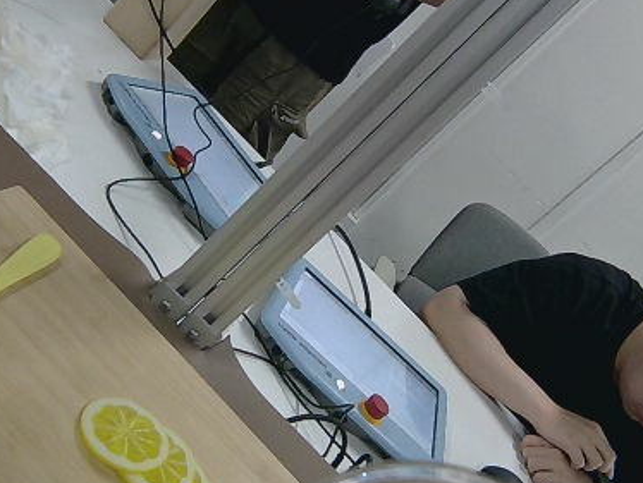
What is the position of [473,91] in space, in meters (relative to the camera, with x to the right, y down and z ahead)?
(0.107, -0.105, 0.553)

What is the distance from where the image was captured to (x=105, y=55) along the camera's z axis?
3.878 ft

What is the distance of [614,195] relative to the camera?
2418 millimetres

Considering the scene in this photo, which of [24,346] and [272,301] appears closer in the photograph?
[24,346]

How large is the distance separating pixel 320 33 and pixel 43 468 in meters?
1.247

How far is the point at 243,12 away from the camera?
1580mm

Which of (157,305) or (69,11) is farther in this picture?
(69,11)

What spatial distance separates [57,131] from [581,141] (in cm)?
185.6

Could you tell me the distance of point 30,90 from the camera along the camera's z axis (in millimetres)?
881

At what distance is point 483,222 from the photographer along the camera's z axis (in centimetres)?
179.6

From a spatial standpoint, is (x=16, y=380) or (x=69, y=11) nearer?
(x=16, y=380)

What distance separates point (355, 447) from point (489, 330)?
1.563 feet

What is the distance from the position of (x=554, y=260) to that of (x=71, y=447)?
1.057 metres

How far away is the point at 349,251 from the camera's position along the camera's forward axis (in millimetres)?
1334

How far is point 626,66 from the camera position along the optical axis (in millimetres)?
2298

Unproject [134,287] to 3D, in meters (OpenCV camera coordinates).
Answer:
(-0.150, 0.037, 0.645)

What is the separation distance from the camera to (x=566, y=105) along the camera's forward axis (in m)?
2.376

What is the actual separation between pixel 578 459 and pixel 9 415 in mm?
1010

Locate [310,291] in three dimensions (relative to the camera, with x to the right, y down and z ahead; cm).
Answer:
(-1.5, 6.6, 107.0)

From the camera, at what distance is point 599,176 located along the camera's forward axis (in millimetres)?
2407

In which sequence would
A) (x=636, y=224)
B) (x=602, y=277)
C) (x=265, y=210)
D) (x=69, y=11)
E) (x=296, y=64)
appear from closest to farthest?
(x=265, y=210) < (x=69, y=11) < (x=602, y=277) < (x=296, y=64) < (x=636, y=224)

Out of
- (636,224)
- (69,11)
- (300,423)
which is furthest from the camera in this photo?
(636,224)

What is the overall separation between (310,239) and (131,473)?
8.43 inches
